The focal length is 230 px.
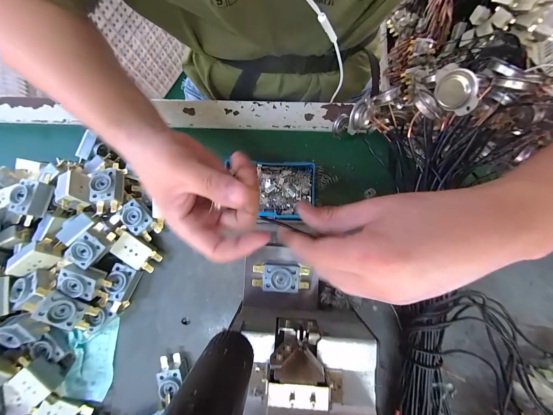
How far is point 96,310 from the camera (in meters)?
0.258

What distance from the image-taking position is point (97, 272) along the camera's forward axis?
0.255 m

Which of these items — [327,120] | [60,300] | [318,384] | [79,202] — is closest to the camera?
[318,384]

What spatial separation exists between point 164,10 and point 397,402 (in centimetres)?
49.2

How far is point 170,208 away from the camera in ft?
0.562

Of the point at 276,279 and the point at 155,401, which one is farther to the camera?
the point at 155,401

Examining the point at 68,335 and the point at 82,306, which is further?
the point at 68,335

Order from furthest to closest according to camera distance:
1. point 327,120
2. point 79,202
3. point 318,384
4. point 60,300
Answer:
point 327,120 → point 79,202 → point 60,300 → point 318,384

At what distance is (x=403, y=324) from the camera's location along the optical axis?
0.242 metres

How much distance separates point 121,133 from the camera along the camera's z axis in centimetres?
18.5

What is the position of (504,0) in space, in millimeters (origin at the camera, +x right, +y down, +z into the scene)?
(498, -452, 508)

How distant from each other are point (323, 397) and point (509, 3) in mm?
817

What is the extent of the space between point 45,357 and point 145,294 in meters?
0.117

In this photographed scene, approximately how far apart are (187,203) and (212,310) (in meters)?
0.163

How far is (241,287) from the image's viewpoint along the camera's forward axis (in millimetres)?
279

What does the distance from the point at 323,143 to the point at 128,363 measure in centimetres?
36.6

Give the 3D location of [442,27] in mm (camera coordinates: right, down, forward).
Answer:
(400, -433, 561)

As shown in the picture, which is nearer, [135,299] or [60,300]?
[60,300]

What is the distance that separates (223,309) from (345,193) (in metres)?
0.213

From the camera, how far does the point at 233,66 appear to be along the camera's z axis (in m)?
0.332

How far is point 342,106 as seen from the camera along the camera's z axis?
32.0 cm

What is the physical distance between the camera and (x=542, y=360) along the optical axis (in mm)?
251

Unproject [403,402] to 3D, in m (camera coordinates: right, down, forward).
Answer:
(0.132, 0.202, 0.242)
